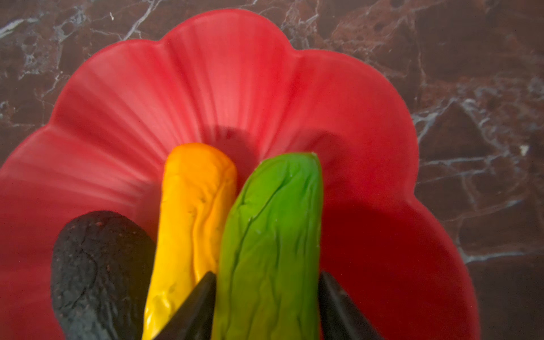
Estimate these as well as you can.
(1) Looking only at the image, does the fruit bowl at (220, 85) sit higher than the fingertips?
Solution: Yes.
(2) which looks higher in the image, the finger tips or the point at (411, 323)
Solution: The finger tips are higher in the image.
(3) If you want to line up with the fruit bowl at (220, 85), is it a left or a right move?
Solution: To grasp the fruit bowl, the jaws have to slide left.
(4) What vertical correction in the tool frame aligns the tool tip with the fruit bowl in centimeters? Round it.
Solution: In the gripper's own frame, the fruit bowl's up/down displacement from the approach line is 8 centimeters up.
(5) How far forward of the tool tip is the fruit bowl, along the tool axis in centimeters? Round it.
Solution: Along where the gripper points, the separation between its tips and the fruit bowl is 9 centimeters.
